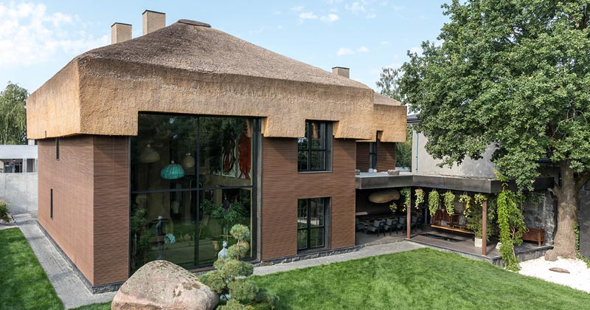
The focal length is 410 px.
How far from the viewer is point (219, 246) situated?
11.6m

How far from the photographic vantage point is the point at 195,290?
729cm

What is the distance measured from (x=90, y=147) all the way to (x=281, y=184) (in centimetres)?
531

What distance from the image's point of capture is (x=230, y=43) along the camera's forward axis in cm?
1313

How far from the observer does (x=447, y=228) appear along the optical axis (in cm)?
1595

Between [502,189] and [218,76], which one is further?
[502,189]

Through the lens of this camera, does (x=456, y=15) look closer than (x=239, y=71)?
No

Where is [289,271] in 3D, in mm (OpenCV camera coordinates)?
(-156, 3294, 11414)

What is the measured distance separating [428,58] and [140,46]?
33.4 ft

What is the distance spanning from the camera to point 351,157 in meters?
13.9

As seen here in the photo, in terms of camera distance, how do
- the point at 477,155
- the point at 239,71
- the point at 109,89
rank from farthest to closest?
the point at 477,155 → the point at 239,71 → the point at 109,89

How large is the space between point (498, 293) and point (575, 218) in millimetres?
6177

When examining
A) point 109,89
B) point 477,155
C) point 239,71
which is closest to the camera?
point 109,89

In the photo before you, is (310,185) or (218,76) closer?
(218,76)

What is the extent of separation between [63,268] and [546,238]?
16.7 m

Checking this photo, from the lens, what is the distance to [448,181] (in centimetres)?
1399

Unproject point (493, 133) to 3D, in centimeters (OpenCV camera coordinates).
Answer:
(643, -70, 1311)

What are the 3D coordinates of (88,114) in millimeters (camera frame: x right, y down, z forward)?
(-4593, -896, 9023)

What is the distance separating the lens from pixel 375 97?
61.2 feet

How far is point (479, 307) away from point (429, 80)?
7954 millimetres

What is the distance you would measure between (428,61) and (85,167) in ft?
39.3

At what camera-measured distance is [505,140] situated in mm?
12883

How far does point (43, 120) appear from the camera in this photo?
1403 centimetres
